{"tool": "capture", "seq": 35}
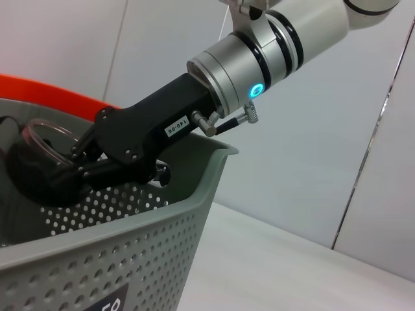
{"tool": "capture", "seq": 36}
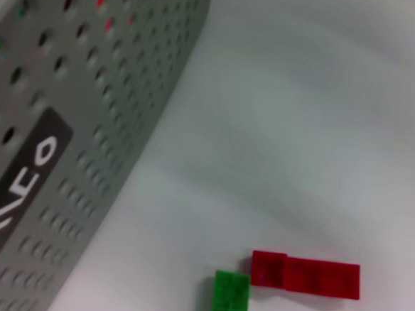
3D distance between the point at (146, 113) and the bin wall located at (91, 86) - 64 mm
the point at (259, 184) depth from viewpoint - 219 mm
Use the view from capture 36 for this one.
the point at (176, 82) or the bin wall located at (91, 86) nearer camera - the bin wall located at (91, 86)
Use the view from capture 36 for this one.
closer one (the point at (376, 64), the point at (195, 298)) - the point at (195, 298)
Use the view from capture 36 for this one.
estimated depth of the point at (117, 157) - 172 mm
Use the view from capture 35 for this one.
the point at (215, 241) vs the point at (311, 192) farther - the point at (311, 192)
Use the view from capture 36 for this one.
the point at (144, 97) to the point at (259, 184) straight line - 79 mm
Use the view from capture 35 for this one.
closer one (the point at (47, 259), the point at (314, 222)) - the point at (47, 259)
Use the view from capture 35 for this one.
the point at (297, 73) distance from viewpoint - 821 mm
